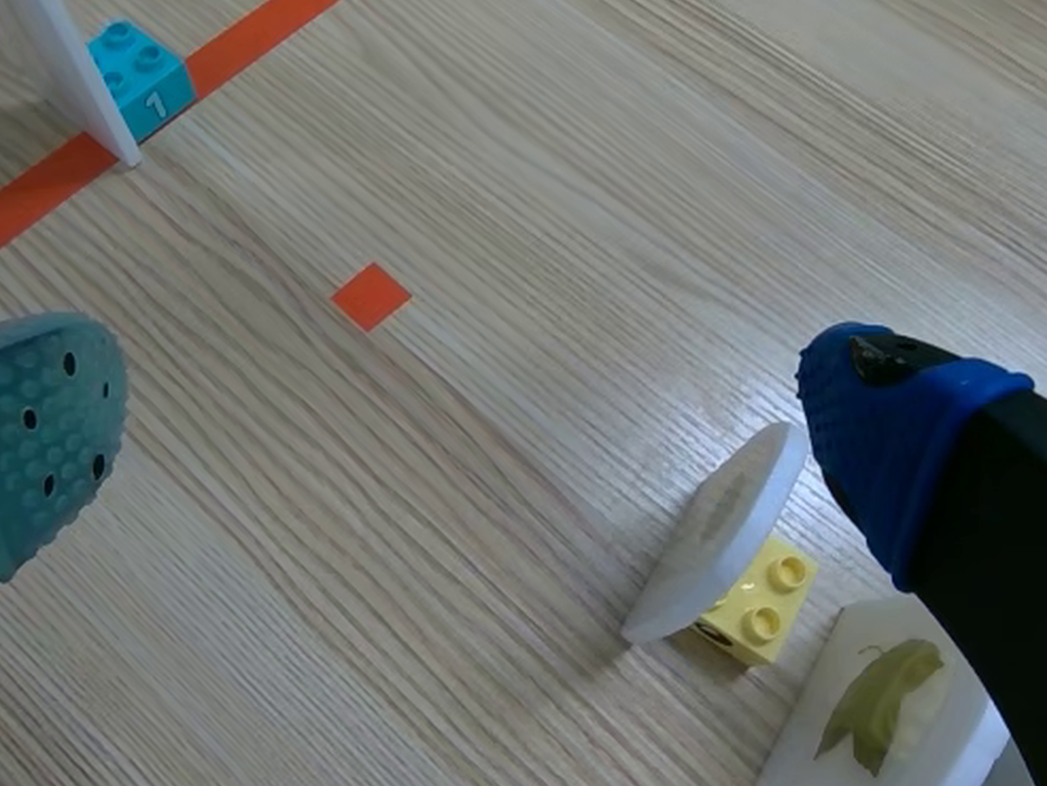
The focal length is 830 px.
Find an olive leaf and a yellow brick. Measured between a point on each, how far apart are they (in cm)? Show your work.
Olive leaf: at (869, 708), depth ≈ 19.9 cm
Yellow brick: at (750, 621), depth ≈ 22.5 cm
Difference across the image ≈ 2.6 cm
Depth difference = 22.5 - 19.9 = 2.6 cm
Straight-line distance = √(difference across the image² + depth difference²) = √(2.6² + 2.6²) = 3.7 cm
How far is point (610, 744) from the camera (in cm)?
23.2
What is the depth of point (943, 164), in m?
0.321
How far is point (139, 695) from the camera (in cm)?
22.8
